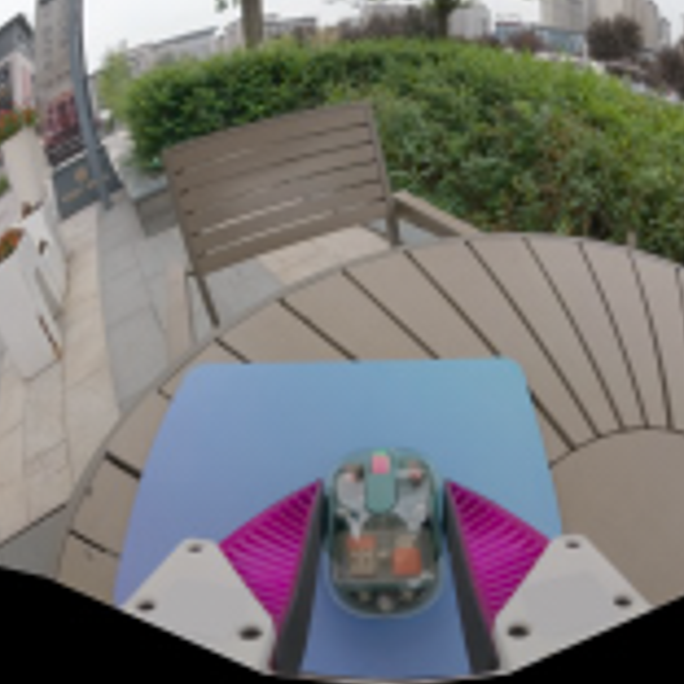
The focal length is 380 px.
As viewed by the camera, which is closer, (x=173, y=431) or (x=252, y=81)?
(x=173, y=431)

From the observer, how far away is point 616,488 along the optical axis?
183 millimetres

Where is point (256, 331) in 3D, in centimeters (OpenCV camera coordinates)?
(-7.8, -1.0, 34.4)

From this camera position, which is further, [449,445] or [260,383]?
[260,383]

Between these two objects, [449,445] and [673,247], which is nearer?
[449,445]

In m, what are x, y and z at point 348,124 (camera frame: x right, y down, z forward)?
(0.003, -0.493, 0.776)

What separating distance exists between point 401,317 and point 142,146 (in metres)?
3.212

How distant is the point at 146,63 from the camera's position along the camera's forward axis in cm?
335.3

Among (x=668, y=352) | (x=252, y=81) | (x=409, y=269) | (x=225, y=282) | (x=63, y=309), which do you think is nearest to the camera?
(x=668, y=352)

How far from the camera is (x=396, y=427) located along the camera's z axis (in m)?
0.243

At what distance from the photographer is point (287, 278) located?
5.991ft

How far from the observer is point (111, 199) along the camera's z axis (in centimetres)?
374.7

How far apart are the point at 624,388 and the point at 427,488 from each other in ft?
0.651

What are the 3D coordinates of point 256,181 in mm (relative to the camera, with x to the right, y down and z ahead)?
(-189, -338, 756)

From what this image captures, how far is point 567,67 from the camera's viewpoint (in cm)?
192.8

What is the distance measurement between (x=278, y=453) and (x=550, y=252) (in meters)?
0.359

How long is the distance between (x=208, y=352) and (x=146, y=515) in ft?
0.512

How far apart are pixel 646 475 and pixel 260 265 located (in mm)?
1938

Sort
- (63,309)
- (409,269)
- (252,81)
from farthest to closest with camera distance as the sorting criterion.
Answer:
(252,81) > (63,309) > (409,269)

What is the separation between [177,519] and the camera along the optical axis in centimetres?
20.7

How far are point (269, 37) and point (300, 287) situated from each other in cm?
535.3

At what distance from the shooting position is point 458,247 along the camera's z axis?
40.8 cm

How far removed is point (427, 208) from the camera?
796mm
